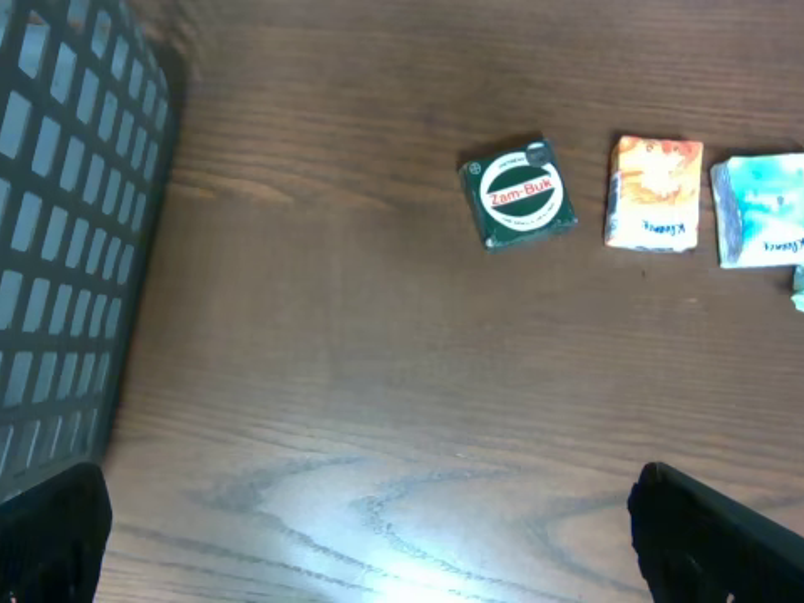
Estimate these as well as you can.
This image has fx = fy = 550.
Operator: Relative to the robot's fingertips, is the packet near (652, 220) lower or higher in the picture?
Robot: Higher
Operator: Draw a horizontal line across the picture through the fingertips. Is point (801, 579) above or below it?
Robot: Below
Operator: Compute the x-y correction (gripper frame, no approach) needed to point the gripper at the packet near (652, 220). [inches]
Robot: Right 7.6 inches / down 1.5 inches
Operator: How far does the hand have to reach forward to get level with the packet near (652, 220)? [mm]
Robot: Approx. 279 millimeters
